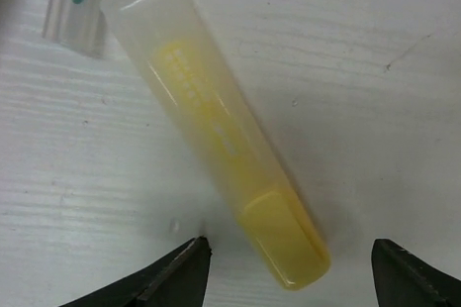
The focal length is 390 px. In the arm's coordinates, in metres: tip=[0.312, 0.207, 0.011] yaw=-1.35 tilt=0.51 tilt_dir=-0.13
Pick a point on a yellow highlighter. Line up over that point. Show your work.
Yellow highlighter: pixel (218, 129)
Spot straight below the gripper: (287, 245)
Offset right in the image ≈ -0.022 m
Offset up in the image ≈ 0.046 m
Image right, in the arm's axes = (cos(yaw), sin(yaw)) = (cos(-1.35), sin(-1.35)) = (0.219, -0.976)
Image up, in the arm's axes = (-sin(yaw), cos(yaw)) = (0.976, 0.219)
Move = offset right × image right + offset up × image up = -0.022 × (0.219, -0.976) + 0.046 × (0.976, 0.219) = (0.040, 0.032) m
New position = tip + move = (0.312, 0.207) + (0.040, 0.032) = (0.352, 0.239) m
Distance to move = √(0.040² + 0.032²) = 0.051 m
Lined up before the move (within 0.02 m)? 0.051 ≥ 0.02, so no
